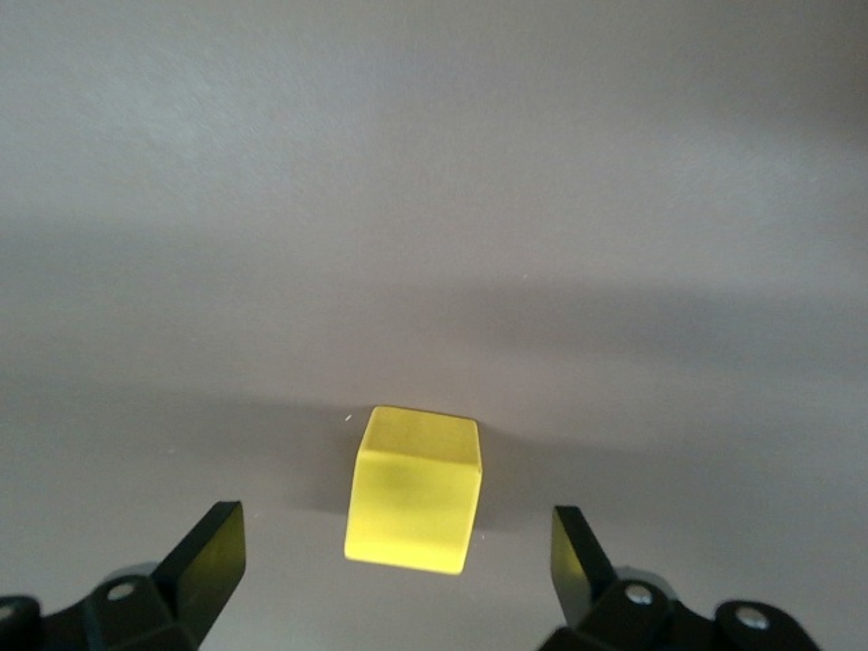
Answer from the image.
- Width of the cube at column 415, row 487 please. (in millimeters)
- ~51 millimeters
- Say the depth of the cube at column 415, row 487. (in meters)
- ~0.206 meters
